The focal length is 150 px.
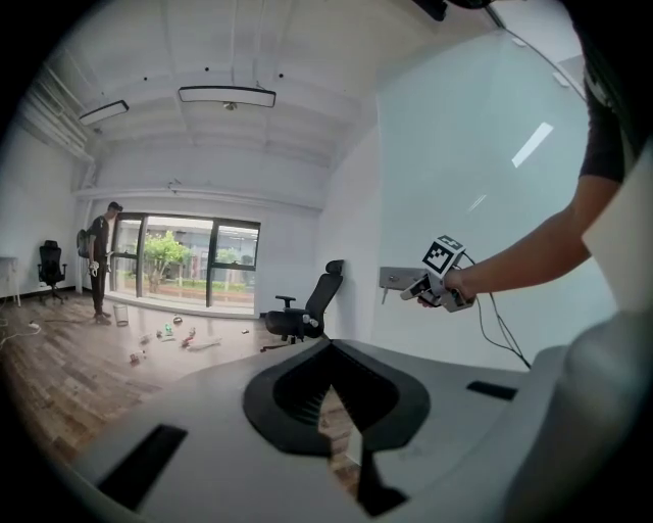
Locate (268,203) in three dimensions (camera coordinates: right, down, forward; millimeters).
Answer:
(-994, -993, 2428)

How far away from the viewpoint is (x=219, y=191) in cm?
196.6

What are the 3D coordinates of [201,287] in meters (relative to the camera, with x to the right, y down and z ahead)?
(-2.435, 0.490, 2.473)

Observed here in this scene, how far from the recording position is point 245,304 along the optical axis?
9.069ft

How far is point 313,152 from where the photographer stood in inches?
104.46

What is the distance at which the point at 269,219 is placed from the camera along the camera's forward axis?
2.661 meters

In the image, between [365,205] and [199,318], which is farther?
[199,318]

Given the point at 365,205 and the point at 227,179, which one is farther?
the point at 227,179

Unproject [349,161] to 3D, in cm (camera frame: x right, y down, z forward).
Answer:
(29.1, -133.2, 182.0)

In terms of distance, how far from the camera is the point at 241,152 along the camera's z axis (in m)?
2.281

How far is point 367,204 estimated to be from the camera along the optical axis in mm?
1371

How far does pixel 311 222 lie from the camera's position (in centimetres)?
288.1

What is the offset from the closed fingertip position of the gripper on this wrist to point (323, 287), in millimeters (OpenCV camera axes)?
(-48, 236, 1626)

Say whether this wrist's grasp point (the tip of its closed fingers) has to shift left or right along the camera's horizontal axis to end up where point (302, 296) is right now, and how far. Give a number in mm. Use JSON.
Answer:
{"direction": "left", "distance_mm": 479}

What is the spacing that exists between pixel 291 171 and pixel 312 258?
1.732 metres

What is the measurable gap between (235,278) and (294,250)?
1.285m

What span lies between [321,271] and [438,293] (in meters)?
2.131

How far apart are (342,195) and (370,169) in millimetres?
643

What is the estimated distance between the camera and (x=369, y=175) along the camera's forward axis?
4.448ft

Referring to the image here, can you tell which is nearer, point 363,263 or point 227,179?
point 363,263

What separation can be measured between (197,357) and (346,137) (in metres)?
3.471

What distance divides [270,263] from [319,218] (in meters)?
1.207

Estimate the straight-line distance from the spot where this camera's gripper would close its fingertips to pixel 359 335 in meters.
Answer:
1.355

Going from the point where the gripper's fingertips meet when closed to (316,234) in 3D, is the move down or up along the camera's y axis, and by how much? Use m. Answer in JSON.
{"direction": "up", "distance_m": 0.581}

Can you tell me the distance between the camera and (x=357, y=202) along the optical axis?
1.537 m
